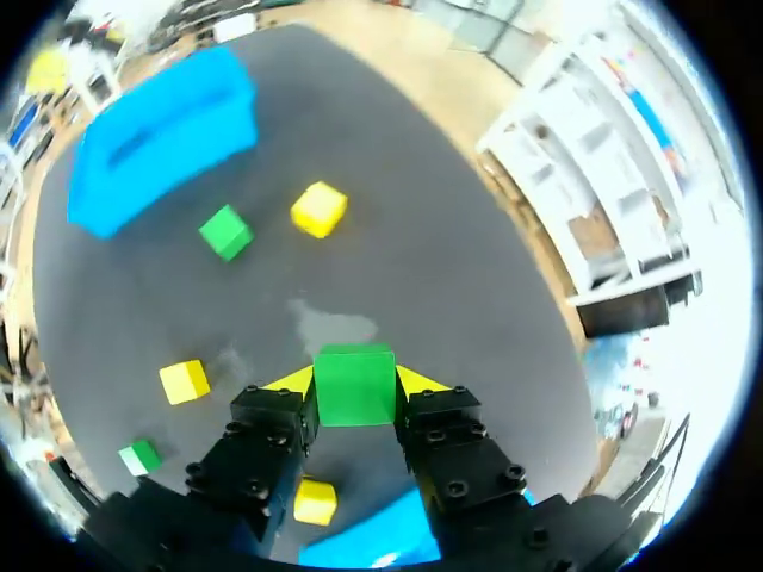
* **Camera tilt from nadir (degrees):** 17 degrees
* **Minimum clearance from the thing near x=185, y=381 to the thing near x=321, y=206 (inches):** 5.8 inches
